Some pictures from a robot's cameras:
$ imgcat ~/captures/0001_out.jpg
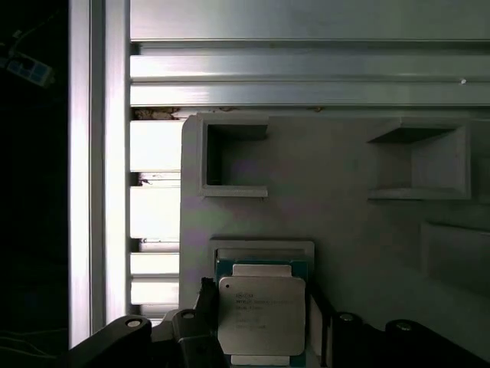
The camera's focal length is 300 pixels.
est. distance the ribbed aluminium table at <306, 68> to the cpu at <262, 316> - 14.4 centimetres
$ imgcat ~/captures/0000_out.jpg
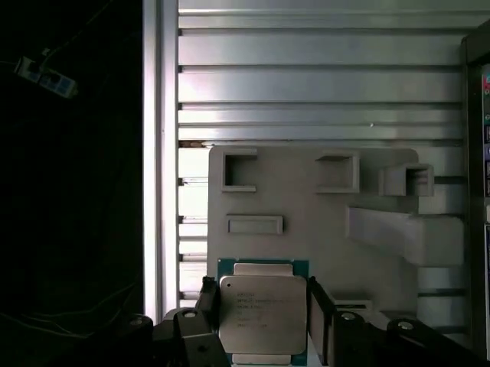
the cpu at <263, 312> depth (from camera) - 14.5 centimetres
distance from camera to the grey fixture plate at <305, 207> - 31.2 centimetres
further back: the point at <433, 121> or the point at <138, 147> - the point at <138, 147>
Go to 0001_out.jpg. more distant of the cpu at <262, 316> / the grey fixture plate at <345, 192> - the grey fixture plate
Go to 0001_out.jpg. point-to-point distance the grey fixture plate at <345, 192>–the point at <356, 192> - 0.7 centimetres
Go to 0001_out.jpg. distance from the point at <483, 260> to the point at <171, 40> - 20.1 centimetres
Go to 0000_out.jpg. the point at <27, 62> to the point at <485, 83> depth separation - 84.8 centimetres
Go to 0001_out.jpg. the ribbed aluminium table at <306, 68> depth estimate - 18.5 centimetres
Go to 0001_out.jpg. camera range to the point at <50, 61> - 100.7 centimetres
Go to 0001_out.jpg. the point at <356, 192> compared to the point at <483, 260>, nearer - the point at <483, 260>
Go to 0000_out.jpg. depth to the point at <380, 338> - 10.4 centimetres
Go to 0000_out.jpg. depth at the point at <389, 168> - 29.6 centimetres
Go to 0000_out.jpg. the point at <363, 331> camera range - 9.8 centimetres
